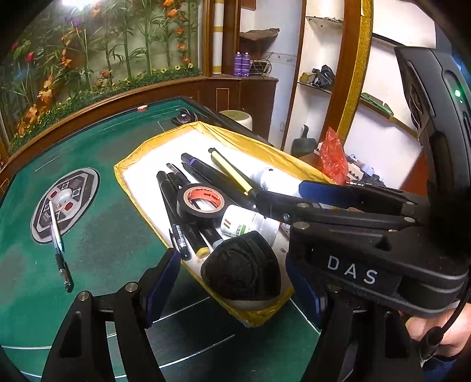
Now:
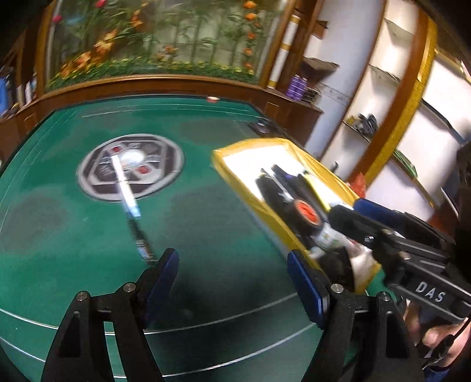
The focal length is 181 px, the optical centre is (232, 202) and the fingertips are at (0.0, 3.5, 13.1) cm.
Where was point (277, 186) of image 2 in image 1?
[181, 177]
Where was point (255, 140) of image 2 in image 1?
[161, 136]
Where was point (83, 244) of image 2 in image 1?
[35, 283]
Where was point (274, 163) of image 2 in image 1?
[184, 151]
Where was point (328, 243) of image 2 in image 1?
[233, 231]
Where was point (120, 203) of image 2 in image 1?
[53, 242]
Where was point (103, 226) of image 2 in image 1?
[44, 265]
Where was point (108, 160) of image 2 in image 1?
[48, 207]
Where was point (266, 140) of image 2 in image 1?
[173, 131]
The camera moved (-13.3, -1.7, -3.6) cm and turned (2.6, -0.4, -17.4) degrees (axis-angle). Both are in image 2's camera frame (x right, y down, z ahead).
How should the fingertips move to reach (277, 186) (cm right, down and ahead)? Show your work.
Same point in image 1: (181, 177)
Lens distortion: small
With the camera's turn undone = (181, 177) rotated by (-2.6, 0.4, 17.4) degrees = (191, 171)
Parallax in x = 191 - 277 = -86 px
Pixels from centre = 191 - 232 = -41 px
Depth = (focal length * move right - pixels from centre * move ahead) / parallax = (181 * (-13.3) - (-41) * (-3.6)) / (-86) = (-2407.3 - 147.6) / (-86) = -2554.9 / (-86) = 29.7 cm
Right of the camera ~ 7.6 cm
Down from the camera ~ -2.8 cm
From the fingertips = (right, down, depth) - fingertips = (7.6, -2.8, 29.7) - (0.0, 3.5, 13.1) = (7.6, -6.3, 16.6) cm
If I closed now, would that point be between the fingertips? no
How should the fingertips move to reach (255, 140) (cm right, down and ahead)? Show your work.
Same point in image 1: (161, 136)
Lens distortion: too large to triangulate
Depth by eye ~ 31.4 cm
Right of the camera ~ 4.2 cm
Down from the camera ~ -11.3 cm
From the fingertips = (right, down, depth) - fingertips = (4.2, -11.3, 31.4) - (0.0, 3.5, 13.1) = (4.2, -14.8, 18.3) cm
If I closed now, would that point be between the fingertips? no
